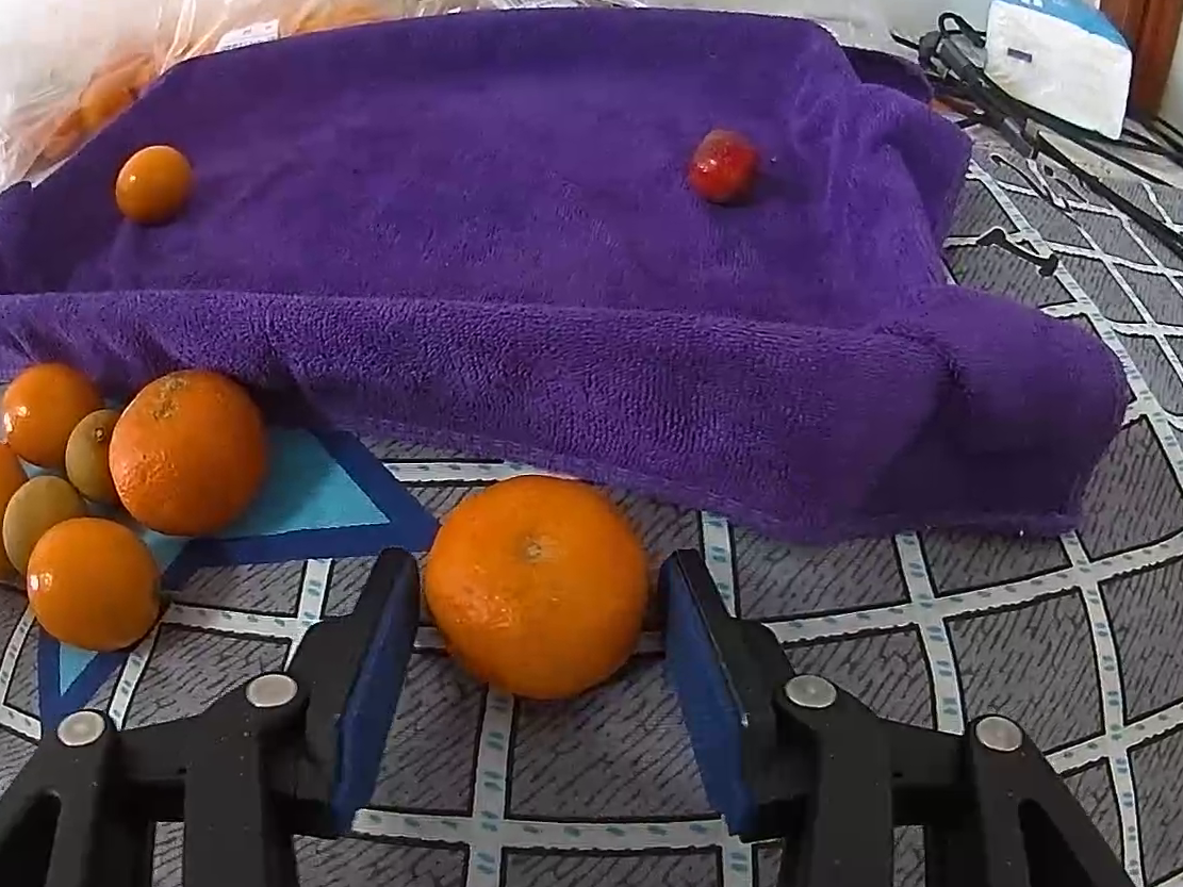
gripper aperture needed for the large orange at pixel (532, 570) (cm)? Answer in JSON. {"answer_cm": 3.7}
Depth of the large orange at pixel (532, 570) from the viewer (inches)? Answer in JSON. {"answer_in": 4.0}
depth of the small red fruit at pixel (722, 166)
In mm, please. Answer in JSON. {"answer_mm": 185}
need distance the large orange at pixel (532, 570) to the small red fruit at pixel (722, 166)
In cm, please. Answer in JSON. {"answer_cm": 14.1}
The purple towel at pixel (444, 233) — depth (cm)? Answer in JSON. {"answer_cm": 20.1}
